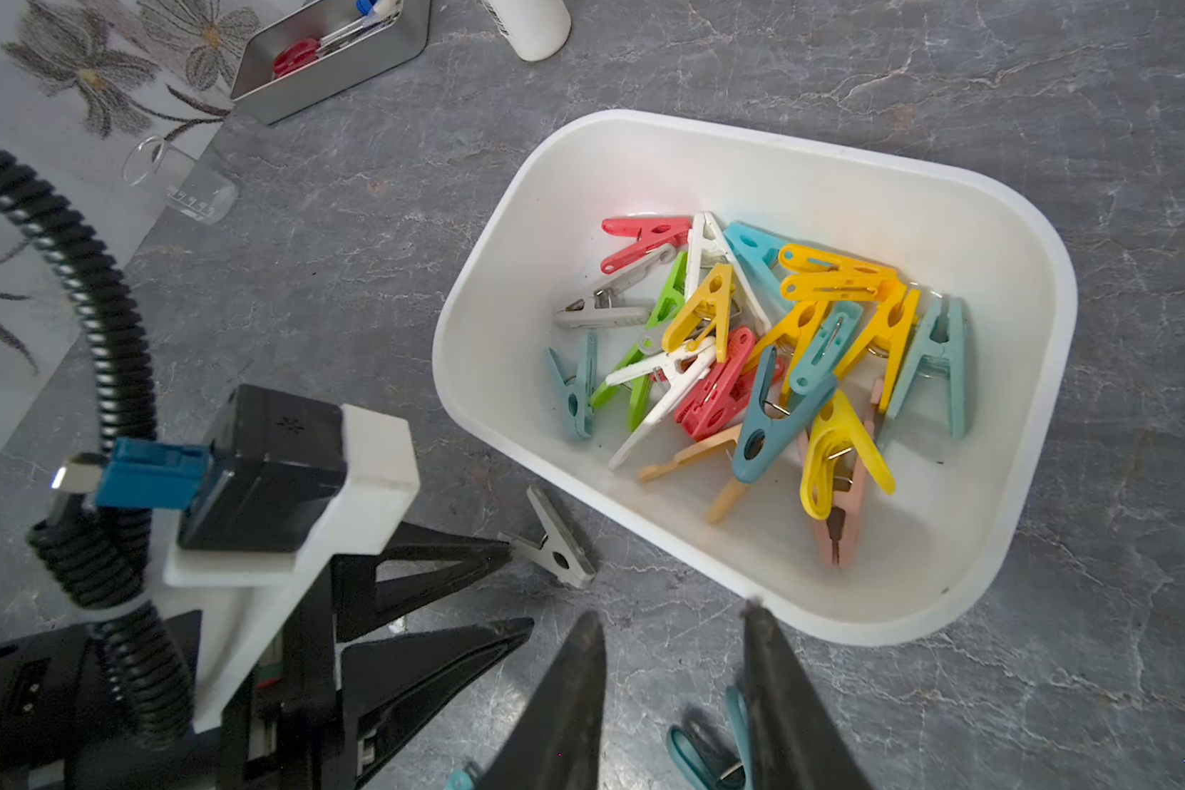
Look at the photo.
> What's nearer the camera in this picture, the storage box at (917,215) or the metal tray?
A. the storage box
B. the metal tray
A. the storage box
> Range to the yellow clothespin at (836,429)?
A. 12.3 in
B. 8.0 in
B. 8.0 in
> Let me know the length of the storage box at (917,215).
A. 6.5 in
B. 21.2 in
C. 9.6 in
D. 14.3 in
C. 9.6 in
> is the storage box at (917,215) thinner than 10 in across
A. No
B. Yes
B. Yes
